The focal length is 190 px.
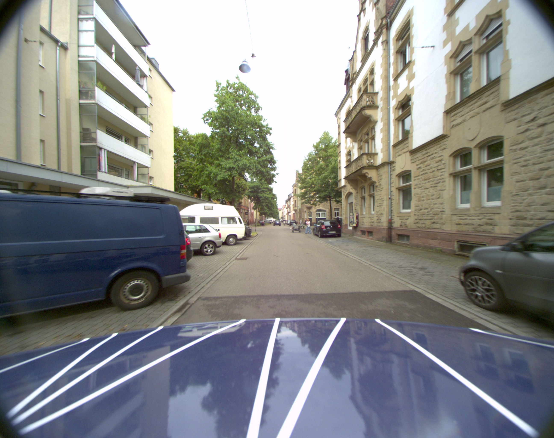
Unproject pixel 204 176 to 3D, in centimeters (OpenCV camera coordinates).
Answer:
(-678, -406, 1780)

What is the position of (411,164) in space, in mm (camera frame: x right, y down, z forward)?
(6320, -2696, 9226)

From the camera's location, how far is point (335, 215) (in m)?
40.7

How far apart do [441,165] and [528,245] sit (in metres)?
6.32

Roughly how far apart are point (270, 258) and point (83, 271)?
21.1 ft

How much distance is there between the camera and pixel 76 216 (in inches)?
118

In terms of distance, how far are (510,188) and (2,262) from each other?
34.1 feet

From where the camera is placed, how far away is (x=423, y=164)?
27.7 ft

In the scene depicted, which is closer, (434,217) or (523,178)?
(523,178)

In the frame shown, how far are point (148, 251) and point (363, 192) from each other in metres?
14.2

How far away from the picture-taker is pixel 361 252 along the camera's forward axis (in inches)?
346

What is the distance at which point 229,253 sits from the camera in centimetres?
983

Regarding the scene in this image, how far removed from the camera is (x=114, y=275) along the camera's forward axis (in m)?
3.13

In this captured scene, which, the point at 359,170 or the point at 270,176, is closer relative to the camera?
the point at 359,170

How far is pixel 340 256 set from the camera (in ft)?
26.8

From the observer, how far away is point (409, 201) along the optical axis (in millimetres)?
9991

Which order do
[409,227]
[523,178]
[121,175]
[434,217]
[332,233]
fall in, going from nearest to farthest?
[523,178]
[434,217]
[409,227]
[332,233]
[121,175]

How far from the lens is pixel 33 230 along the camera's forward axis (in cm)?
268

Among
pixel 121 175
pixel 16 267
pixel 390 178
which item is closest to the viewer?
pixel 16 267

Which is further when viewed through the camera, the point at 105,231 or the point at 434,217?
the point at 434,217

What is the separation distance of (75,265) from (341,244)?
11231mm

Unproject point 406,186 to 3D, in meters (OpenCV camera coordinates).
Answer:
(6.37, -1.72, 9.65)

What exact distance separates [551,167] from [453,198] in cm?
264
